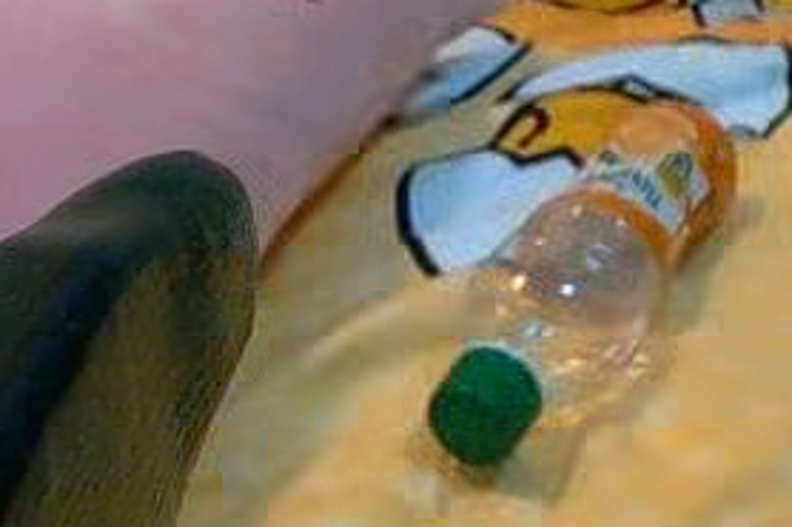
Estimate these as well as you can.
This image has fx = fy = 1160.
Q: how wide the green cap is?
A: 2.8 cm
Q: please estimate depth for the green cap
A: 33.7 cm
